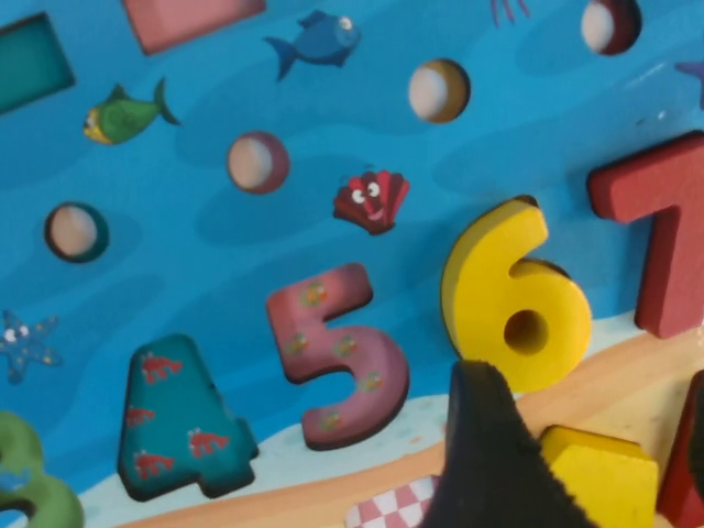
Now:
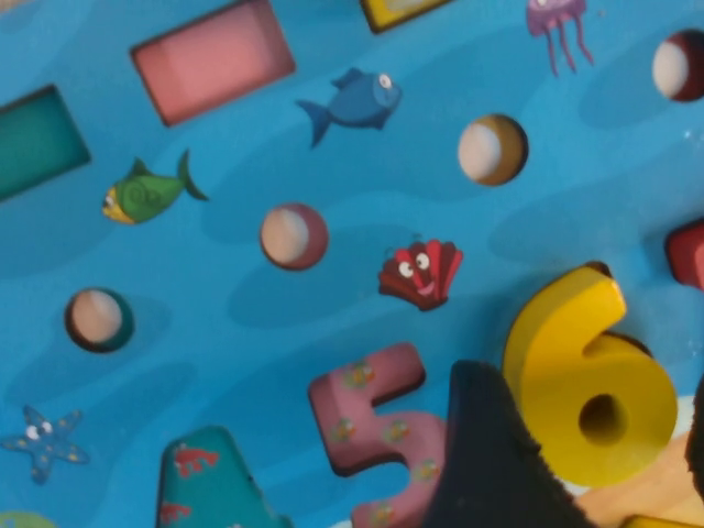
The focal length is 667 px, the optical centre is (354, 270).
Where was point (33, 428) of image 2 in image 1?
[11, 331]
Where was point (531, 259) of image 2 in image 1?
[470, 191]
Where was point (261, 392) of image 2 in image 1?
[224, 304]
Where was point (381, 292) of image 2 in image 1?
[335, 216]
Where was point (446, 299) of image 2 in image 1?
[393, 225]
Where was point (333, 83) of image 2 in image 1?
[299, 22]
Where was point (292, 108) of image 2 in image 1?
[260, 43]
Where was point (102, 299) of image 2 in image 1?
[80, 214]
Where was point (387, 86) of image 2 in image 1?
[348, 28]
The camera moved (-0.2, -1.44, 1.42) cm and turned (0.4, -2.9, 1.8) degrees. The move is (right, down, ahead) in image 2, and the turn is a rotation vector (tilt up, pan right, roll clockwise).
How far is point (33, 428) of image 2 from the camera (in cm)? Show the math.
In image 1: (11, 331)
Lens distortion: small
Without the rotation = (11, 331) rotated by (-0.4, 2.9, -1.8) degrees = (54, 344)
Disparity in y = 344 − 428 = -84 px
Pixels from centre = 344 − 270 = 74 px
Depth = (focal length × move down − pixels from centre × move ahead) ÷ disparity = (667 × (-1.44) − 74 × 1.42) ÷ (-84) = (-960.48 − 105.08) ÷ (-84) = -1065.56 ÷ (-84) = 12.7 cm
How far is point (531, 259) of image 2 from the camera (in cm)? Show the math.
In image 1: (470, 191)
Lens distortion: small
Without the rotation = (470, 191) rotated by (-0.4, 2.9, -1.8) degrees = (503, 191)
Disparity in y = 191 − 259 = -68 px
Pixels from centre = 191 − 270 = -79 px
Depth = (focal length × move down − pixels from centre × move ahead) ÷ disparity = (667 × (-1.44) − (-79) × 1.42) ÷ (-68) = (-960.48 − (-112.18)) ÷ (-68) = -848.3 ÷ (-68) = 12.5 cm
